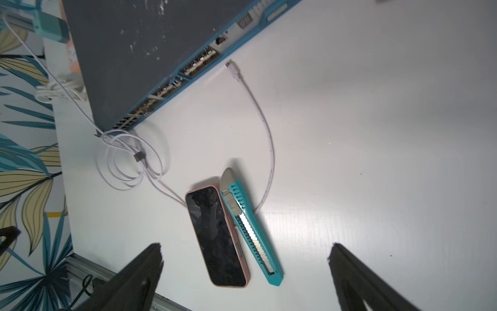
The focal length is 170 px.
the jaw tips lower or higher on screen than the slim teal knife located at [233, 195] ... Lower.
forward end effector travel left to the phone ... 5.3 in.
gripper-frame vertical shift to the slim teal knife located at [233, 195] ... Down: 2.5 in.
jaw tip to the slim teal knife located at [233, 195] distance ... 5.6 in.
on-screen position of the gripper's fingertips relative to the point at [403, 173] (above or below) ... Below.
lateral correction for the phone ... Left.
